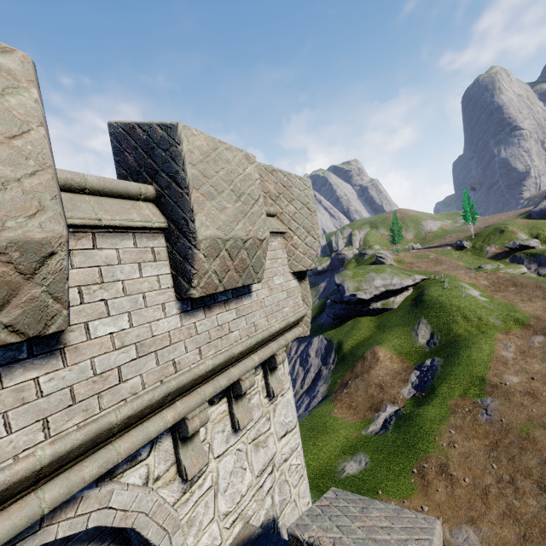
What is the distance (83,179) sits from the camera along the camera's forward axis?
2.40 meters

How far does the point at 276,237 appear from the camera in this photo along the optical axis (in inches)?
200

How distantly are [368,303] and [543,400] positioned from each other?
79.7 ft

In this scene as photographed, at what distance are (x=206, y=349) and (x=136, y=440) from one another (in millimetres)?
1096

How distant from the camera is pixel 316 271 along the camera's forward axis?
75.2 metres

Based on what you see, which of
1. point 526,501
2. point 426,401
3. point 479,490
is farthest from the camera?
point 426,401

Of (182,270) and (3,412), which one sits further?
(182,270)

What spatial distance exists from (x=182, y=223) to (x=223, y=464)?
347cm

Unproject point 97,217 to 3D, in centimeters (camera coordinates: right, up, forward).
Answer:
(-151, 48, 236)

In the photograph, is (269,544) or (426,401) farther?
(426,401)

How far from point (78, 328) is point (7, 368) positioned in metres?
0.47

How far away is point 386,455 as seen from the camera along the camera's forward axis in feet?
66.8

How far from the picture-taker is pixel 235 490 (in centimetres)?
406

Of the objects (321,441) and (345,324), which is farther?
(345,324)

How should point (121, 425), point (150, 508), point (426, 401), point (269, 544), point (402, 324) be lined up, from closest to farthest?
point (121, 425) → point (150, 508) → point (269, 544) → point (426, 401) → point (402, 324)

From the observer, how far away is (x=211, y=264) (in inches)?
118

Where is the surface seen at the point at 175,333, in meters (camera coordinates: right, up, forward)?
(-1.06, -0.65, 2.97)

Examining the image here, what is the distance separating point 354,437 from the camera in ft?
78.3

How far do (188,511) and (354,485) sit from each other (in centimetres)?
2078

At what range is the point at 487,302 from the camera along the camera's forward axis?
32.4 metres

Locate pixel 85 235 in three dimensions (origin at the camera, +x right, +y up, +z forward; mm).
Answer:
(-1605, 318, 2340)

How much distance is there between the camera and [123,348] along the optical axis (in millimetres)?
2484

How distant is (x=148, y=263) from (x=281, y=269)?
268cm
